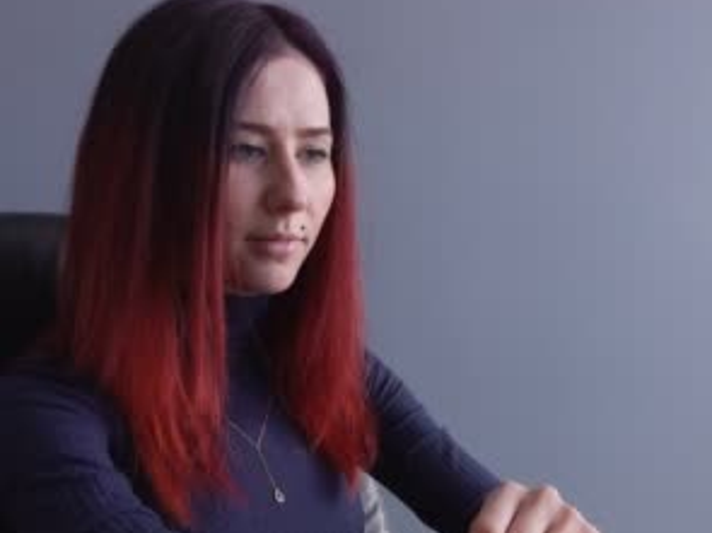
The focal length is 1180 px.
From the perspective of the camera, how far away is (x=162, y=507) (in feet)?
3.03

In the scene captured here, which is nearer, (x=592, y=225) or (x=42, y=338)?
(x=42, y=338)

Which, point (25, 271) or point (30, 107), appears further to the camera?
point (30, 107)

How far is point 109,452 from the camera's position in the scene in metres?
0.94

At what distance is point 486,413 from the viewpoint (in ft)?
4.98

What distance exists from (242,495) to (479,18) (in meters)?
0.77

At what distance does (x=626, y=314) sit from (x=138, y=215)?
2.62ft

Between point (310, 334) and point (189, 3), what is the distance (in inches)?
12.8

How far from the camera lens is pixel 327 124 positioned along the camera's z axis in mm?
1048

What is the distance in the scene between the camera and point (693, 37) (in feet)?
5.17

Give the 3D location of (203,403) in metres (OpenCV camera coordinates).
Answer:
(-0.13, 0.11, 0.99)

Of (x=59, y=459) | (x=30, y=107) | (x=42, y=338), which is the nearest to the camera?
(x=59, y=459)

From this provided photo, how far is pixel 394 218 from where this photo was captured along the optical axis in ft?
4.88

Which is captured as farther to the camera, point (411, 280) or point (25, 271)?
point (411, 280)

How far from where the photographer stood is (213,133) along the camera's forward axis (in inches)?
37.7

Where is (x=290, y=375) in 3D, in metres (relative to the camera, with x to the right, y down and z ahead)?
(-0.06, 0.10, 1.13)

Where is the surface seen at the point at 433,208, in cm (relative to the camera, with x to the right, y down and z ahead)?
(10, -7, 150)

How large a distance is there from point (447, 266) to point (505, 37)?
304 millimetres

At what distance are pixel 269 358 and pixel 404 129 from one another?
46 cm

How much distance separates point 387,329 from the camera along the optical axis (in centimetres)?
149

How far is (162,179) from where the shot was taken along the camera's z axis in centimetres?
98

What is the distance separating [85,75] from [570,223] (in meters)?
0.63

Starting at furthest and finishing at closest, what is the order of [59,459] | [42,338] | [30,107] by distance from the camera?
[30,107] → [42,338] → [59,459]
